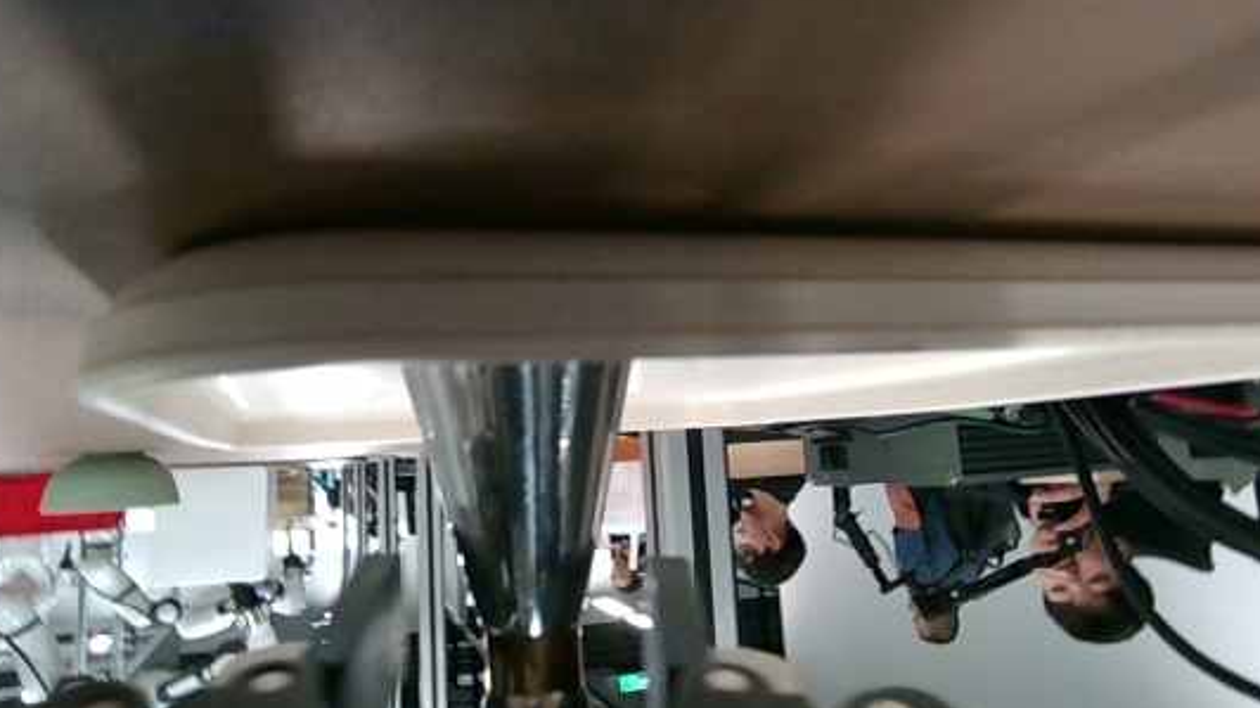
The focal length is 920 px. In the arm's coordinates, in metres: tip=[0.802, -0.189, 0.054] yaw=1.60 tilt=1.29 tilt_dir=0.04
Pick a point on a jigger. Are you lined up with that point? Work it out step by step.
Jigger: pixel (515, 472)
Where the gripper would land, going straight down: (505, 403)
Offset right in the picture ≈ 0.004 m
Offset up in the picture ≈ 0.051 m (as if seen from straight overhead; perspective puts the point's pixel below the landing spot)
Picture right, in the arm's axes = (cos(yaw), sin(yaw)) = (cos(1.60), sin(1.60)) = (-0.029, 1.000)
Picture up, in the arm's axes = (-sin(yaw), cos(yaw)) = (-1.000, -0.029)
Move = offset right × picture right + offset up × picture up = 0.004 × (-0.029, 1.000) + 0.051 × (-1.000, -0.029) = (-0.051, 0.003) m
Target = tip + move = (0.802, -0.189) + (-0.051, 0.003) = (0.751, -0.186) m
Distance to move = √((-0.051)² + 0.003²) = 0.051 m
Lined up (within 0.02 m)? 0.051 ≥ 0.02, so no
